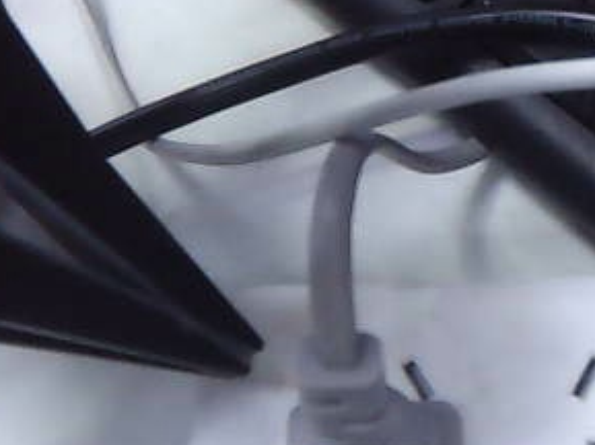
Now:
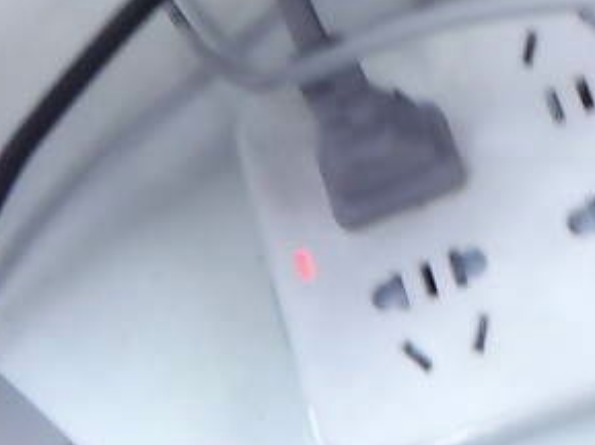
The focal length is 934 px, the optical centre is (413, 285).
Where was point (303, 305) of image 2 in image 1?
out of view
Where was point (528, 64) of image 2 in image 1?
[578, 395]
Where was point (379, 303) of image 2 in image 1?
out of view
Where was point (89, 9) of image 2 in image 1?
[97, 107]
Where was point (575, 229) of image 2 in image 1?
out of view
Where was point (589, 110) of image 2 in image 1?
out of view
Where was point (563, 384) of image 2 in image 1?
out of view
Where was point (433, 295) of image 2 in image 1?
out of view
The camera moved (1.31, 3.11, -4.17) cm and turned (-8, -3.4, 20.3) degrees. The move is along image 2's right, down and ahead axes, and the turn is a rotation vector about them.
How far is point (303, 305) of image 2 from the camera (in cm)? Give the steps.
Same point in image 1: out of view, so can't triangulate
Depth: about 19.4 cm
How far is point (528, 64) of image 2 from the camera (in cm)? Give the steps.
Same point in image 1: (578, 395)
Lens distortion: small
Corrected for the turn = (578, 395) rotated by (8, 3.4, -20.3) degrees = (640, 193)
Shift in y = 193 - 64 = 129 px
Pixels from centre = 193 - 285 = -92 px
Depth = (focal length * move down - pixels from centre * move ahead) / shift = (934 * 3.11 - (-92) * (-4.17)) / 129 = (2904.74 - 383.64) / 129 = 2521.1 / 129 = 19.5 cm
